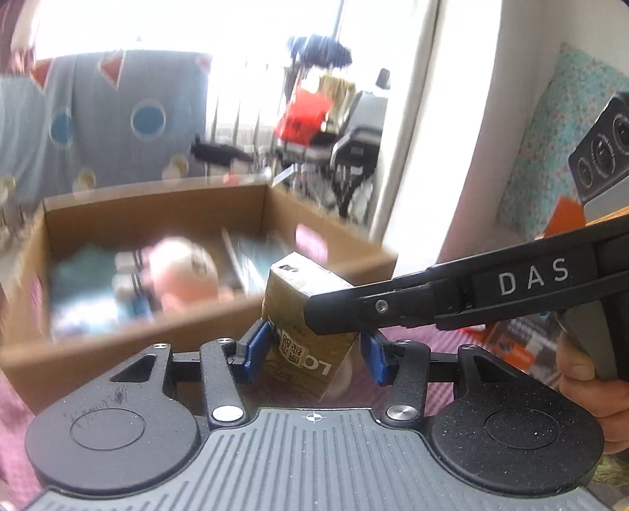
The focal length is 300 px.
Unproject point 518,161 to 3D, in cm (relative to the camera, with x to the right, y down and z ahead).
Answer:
(95.5, -45.9, 109.2)

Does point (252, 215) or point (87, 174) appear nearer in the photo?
point (252, 215)

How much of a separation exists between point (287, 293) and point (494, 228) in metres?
1.427

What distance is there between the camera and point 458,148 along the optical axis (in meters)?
0.860

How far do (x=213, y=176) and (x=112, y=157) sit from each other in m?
0.666

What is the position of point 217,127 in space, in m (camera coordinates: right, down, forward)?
(-0.597, -0.800, 1.593)

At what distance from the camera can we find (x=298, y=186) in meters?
1.224

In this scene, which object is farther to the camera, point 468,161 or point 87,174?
point 87,174

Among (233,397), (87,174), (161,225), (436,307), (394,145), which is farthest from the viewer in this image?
(87,174)

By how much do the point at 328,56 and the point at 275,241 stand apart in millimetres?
1325

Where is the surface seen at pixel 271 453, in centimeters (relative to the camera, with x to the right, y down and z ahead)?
(-0.9, 3.8, 4.8)

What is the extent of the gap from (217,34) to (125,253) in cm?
175.7

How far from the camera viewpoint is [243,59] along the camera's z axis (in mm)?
1425

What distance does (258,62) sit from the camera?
1.490 metres

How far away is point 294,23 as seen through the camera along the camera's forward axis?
1.570 m

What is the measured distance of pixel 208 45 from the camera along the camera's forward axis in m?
1.361

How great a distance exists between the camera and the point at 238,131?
1.683m

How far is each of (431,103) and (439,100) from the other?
0.124ft

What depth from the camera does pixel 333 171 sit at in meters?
1.248

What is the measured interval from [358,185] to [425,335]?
1.053 meters

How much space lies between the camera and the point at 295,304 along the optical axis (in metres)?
0.126

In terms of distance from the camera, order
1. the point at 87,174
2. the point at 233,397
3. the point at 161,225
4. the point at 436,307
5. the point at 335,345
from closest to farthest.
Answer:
the point at 233,397 < the point at 436,307 < the point at 335,345 < the point at 161,225 < the point at 87,174

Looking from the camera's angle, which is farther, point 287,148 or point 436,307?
point 287,148
